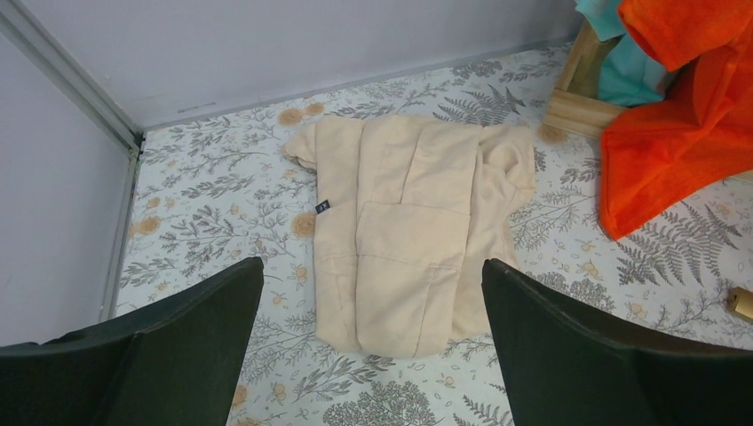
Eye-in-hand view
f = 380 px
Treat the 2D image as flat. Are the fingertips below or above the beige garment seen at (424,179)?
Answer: below
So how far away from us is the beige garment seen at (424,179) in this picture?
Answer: 43.9 cm
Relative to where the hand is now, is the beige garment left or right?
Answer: right
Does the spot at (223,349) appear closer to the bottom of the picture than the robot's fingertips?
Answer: yes
